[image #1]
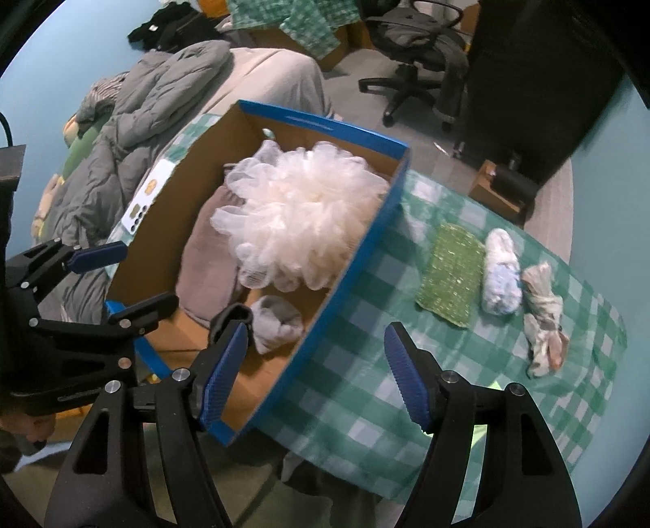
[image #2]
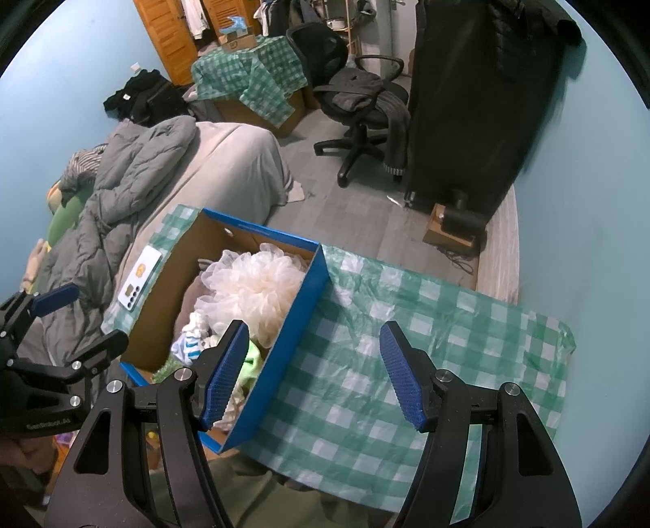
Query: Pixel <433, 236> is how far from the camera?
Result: ~112 cm.
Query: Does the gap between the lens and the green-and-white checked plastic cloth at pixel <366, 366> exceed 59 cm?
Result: No.
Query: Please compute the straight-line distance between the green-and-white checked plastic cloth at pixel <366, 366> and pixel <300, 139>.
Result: ~173 cm.
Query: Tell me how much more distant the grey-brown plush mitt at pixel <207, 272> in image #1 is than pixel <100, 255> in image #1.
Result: ~15 cm.
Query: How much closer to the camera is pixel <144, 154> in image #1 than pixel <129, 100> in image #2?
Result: 46 cm.
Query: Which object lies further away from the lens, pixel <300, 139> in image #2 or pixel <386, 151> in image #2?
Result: Pixel <300, 139> in image #2.
